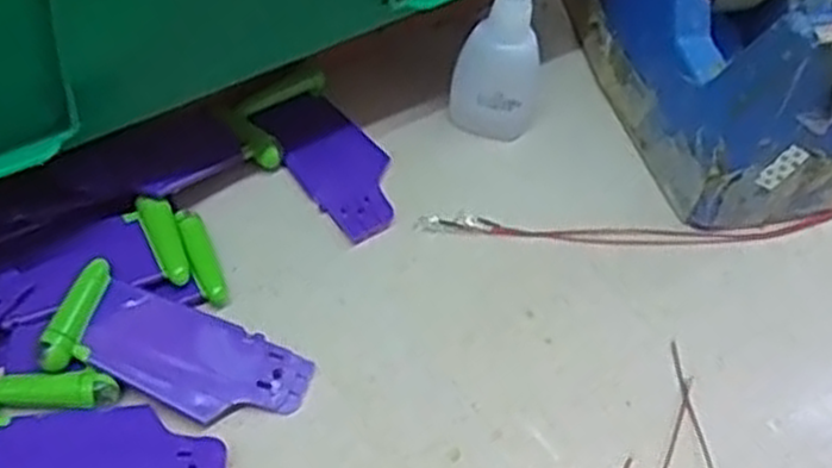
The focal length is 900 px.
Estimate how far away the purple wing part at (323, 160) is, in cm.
38.2
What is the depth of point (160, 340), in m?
0.32
